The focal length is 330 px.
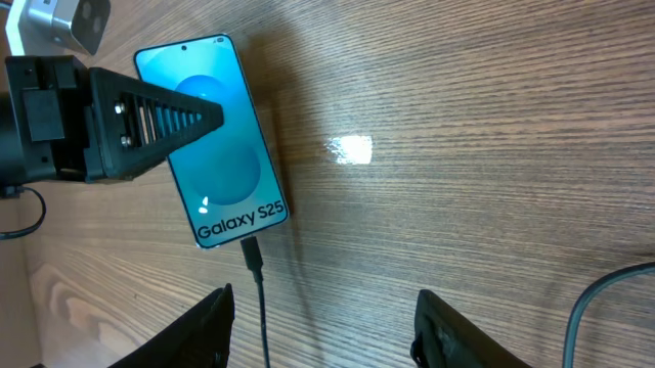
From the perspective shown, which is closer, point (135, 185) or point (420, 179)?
point (420, 179)

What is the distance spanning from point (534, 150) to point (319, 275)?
0.160 metres

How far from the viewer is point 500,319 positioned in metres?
0.178

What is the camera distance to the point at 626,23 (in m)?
0.138

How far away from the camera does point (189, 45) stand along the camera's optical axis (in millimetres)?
225

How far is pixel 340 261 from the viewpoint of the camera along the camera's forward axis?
9.19 inches

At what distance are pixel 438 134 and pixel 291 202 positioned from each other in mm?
119

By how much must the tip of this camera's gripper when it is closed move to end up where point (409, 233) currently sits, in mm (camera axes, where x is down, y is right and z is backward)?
(-4, 52, -107)

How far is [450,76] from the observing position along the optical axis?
0.179 metres

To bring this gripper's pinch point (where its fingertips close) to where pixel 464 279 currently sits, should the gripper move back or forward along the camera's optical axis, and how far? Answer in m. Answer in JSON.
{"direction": "forward", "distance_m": 0.092}

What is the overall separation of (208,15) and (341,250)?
0.746ft

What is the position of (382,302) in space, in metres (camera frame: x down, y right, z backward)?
(0.079, 0.038, -0.218)

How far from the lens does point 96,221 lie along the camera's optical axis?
458mm

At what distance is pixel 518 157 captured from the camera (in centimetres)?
16.5

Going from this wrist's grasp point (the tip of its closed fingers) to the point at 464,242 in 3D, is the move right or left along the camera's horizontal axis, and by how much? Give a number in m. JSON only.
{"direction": "right", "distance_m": 0.078}

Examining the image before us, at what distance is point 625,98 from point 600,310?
9.7 centimetres

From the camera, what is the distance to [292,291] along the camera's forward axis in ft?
0.863

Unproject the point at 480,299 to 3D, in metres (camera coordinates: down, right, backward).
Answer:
(0.065, 0.087, -0.183)

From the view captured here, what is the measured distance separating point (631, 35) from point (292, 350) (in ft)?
0.935

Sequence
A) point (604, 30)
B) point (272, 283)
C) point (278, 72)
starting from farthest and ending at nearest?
point (272, 283), point (278, 72), point (604, 30)

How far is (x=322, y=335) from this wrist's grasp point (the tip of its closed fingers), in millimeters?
175

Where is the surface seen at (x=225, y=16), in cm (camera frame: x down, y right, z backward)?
(-13.7, -8.1, -27.1)

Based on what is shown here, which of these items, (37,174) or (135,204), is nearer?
(37,174)

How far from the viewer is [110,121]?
19.3 centimetres

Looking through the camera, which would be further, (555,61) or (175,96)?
(175,96)

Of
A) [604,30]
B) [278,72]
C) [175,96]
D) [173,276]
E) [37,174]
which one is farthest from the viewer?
[173,276]
